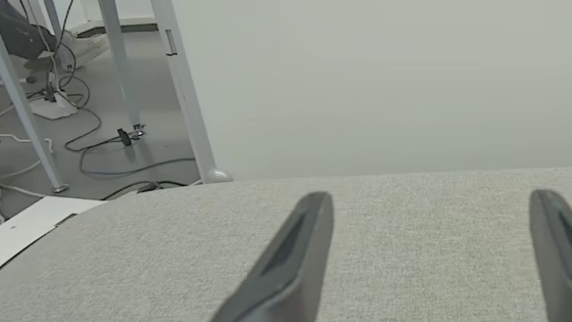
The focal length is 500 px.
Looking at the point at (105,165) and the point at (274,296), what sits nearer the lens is the point at (274,296).
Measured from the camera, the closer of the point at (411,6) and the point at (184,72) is the point at (411,6).
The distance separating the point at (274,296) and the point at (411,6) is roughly 592 mm.
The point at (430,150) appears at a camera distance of 687 mm.
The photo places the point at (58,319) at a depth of 372 mm.
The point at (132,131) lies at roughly 1814 mm from the camera.
